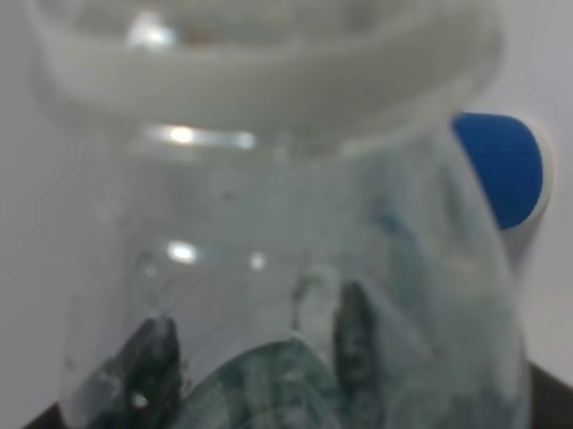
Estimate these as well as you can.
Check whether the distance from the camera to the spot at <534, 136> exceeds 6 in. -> Yes
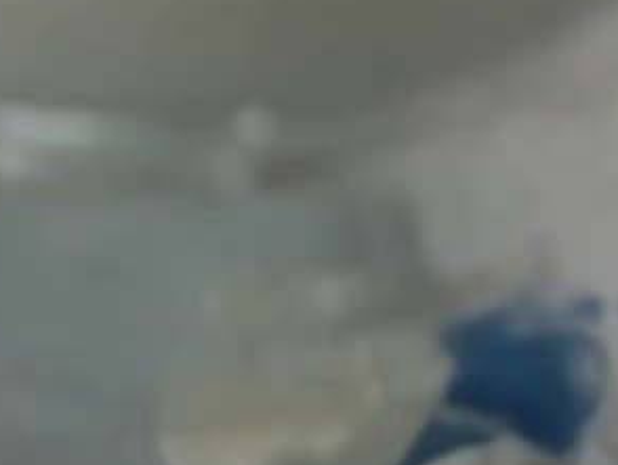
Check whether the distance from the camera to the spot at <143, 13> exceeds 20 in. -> No
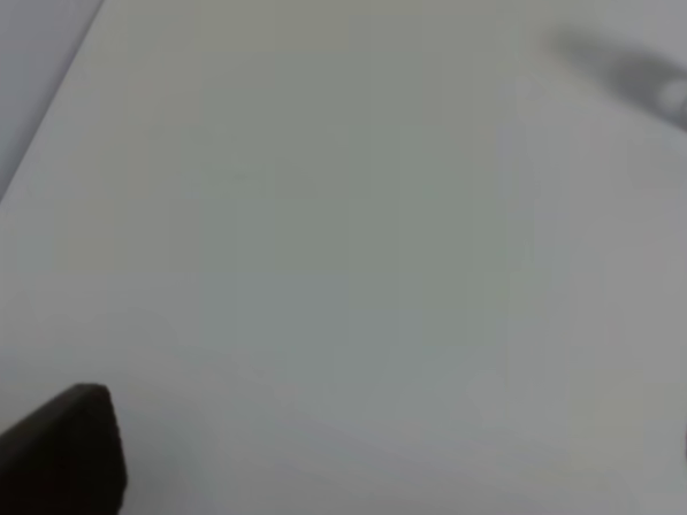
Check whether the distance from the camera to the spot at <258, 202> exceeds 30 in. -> No
